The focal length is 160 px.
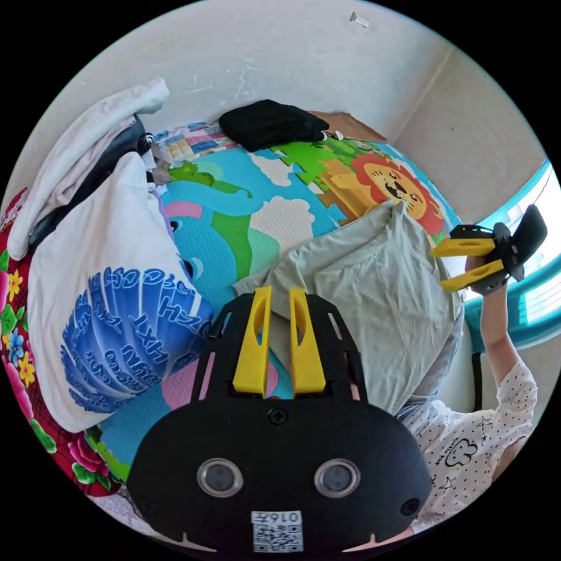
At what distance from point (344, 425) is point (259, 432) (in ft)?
0.092

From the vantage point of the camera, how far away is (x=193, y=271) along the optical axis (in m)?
0.240

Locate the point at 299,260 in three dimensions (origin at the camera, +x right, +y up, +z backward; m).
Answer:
(0.029, 0.042, -0.266)

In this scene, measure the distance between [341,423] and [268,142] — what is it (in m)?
0.568

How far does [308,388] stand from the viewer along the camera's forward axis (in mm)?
60

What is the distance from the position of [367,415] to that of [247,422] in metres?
0.041

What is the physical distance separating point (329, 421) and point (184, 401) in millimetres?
239

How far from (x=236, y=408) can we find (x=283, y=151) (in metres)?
0.536

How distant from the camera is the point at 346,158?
420 millimetres

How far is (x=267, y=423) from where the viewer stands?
4.3 cm

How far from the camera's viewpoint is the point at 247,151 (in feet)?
1.172

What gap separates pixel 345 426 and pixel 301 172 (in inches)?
17.86

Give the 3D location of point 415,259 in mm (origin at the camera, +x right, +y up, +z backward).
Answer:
(308, 61, -305)

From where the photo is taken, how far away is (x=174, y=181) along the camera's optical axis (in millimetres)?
285

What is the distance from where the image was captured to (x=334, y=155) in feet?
1.358

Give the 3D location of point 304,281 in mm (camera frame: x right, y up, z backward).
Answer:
(36, 7, -259)

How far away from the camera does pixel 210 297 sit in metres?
0.235

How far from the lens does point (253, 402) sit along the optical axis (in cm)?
5.0
